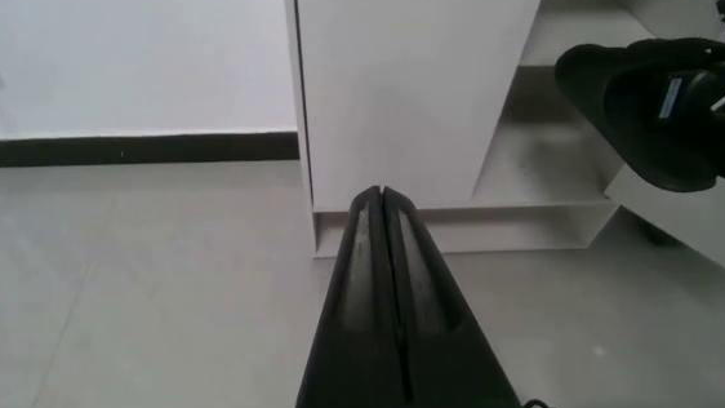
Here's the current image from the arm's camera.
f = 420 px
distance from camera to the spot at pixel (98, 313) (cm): 56.6
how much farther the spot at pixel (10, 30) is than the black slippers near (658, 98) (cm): 23.0
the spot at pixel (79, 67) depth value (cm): 60.0
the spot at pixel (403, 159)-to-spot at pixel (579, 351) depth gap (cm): 8.4
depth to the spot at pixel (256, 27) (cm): 58.6
